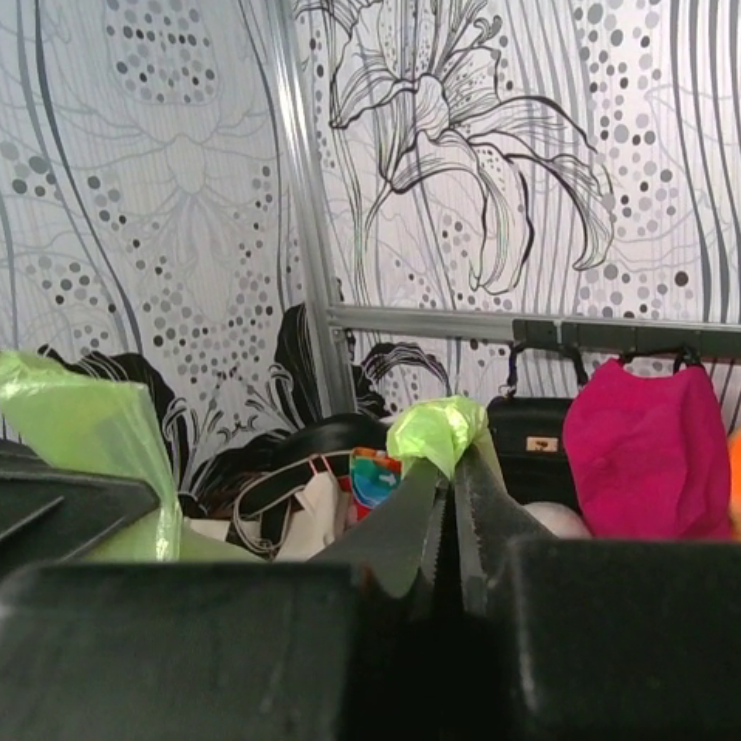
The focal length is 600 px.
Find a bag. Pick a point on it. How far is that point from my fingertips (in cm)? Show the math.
Where the fingertips would meet: at (449, 452), depth ≈ 14.9 cm
Bag: at (648, 450), depth ≈ 55.8 cm
Forward = object depth - fingertip depth = 55.8 - 14.9 = 40.9 cm
Right of the fingertips ≈ 18.6 cm
Down from the fingertips ≈ 4.9 cm
Straight-line distance = sqrt(forward^2 + right^2 + down^2) = sqrt(40.9^2 + 18.6^2 + 4.9^2) = 45.2 cm
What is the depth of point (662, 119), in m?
0.608
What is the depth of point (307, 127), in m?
0.895
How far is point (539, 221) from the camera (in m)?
0.728
